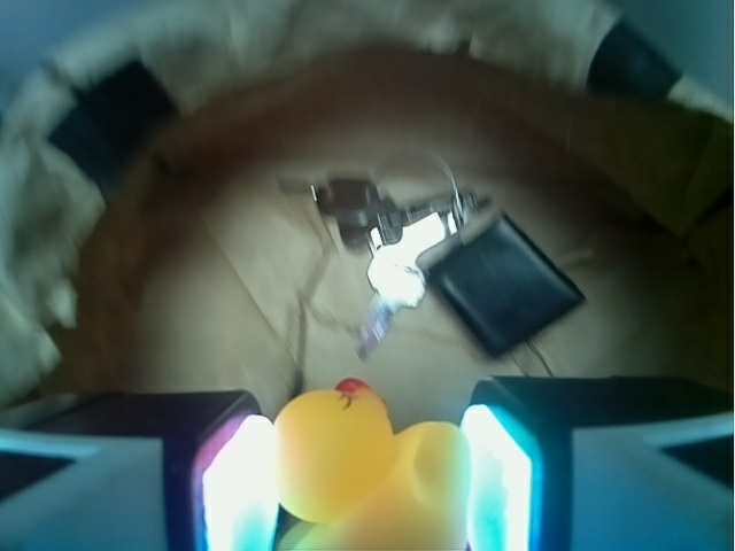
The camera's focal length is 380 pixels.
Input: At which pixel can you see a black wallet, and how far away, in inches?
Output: (501,282), 6.0 inches
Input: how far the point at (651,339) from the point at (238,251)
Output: around 8.0 inches
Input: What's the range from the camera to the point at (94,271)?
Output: around 7.2 inches
